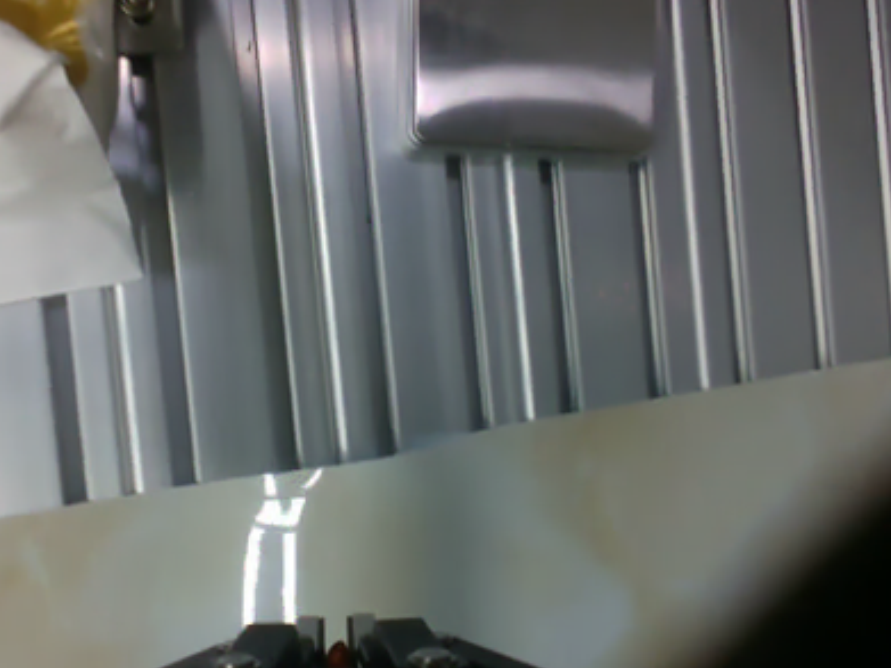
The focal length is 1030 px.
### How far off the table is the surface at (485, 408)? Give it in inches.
0.0

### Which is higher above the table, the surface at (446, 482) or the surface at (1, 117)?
surface at (1, 117)

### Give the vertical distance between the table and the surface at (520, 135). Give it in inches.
0.7

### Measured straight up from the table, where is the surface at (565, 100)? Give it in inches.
0.7

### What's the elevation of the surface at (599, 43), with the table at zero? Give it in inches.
0.7

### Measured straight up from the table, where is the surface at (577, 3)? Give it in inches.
0.8

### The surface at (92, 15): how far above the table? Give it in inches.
1.7

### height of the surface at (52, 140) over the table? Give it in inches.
1.9

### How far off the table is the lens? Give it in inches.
15.2

